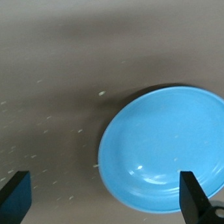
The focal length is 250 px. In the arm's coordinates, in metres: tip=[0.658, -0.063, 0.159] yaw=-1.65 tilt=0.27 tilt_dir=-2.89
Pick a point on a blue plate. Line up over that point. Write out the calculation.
Blue plate: at (172, 146)
Where the gripper would land: (101, 84)
Error right in the image: about 0.096 m
Error up in the image: about -0.097 m
Image right, in the arm's axes = (cos(yaw), sin(yaw)) = (cos(-1.65), sin(-1.65)) = (-0.079, -0.997)
Image up, in the arm's axes = (-sin(yaw), cos(yaw)) = (0.997, -0.079)
Move = error right * image right + error up * image up = 0.096 * (-0.079, -0.997) + (-0.097) * (0.997, -0.079) = (-0.104, -0.088) m
Goal = tip + move = (0.658, -0.063) + (-0.104, -0.088) = (0.554, -0.151) m
Distance to move = sqrt((-0.104)^2 + (-0.088)^2) = 0.136 m
Lined up already (within 0.02 m)? 0.136 >= 0.02, so no
